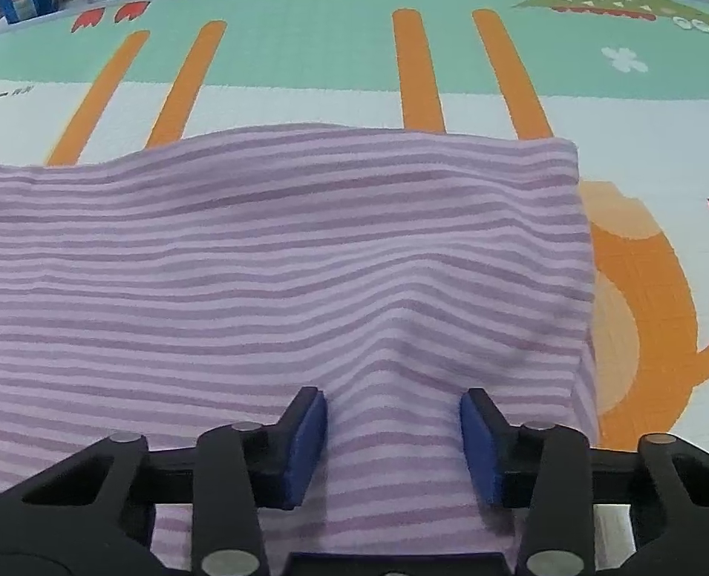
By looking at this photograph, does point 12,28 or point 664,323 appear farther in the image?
point 12,28

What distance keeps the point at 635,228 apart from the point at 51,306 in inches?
9.64

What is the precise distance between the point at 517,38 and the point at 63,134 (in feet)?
1.048

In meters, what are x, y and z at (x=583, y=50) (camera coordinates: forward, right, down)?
(0.346, 0.162, -0.170)

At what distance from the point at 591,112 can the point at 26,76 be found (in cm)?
43.7

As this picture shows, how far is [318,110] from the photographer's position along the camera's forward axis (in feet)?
1.015

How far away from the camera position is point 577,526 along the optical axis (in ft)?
0.197

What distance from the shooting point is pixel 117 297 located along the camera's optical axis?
0.186m

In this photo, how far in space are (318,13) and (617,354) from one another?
1.106 ft

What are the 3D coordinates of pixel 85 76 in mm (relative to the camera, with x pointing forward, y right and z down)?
(366, -208, -157)

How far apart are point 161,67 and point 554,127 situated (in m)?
0.270

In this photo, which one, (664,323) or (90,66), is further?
(90,66)

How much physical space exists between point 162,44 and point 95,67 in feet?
0.186

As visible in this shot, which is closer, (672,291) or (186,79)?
(672,291)

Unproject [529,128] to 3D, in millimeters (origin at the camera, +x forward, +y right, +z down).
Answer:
(290, 97, -89)

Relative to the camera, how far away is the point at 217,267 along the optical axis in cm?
18.8

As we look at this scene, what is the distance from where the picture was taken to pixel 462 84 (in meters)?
0.320

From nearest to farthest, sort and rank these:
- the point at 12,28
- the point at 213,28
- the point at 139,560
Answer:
the point at 139,560 < the point at 213,28 < the point at 12,28

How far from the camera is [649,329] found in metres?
0.191

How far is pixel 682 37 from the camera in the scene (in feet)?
1.195

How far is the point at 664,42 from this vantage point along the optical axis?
1.168 ft

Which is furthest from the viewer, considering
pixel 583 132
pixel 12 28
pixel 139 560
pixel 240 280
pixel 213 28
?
pixel 12 28

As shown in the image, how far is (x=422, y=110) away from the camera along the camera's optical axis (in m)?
0.305
